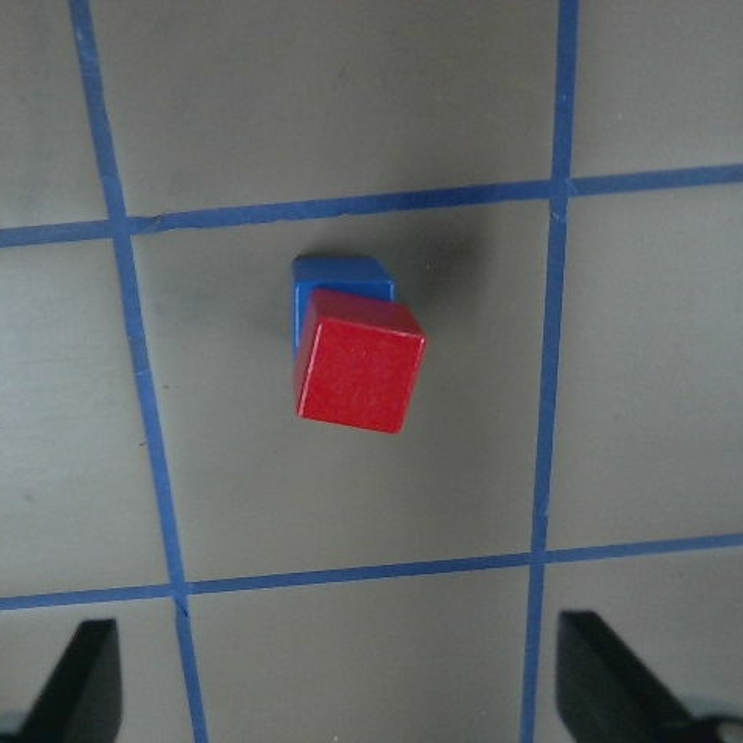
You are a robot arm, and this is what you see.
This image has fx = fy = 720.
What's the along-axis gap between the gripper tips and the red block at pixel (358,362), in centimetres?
16.2
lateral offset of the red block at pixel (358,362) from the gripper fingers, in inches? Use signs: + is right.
0.9
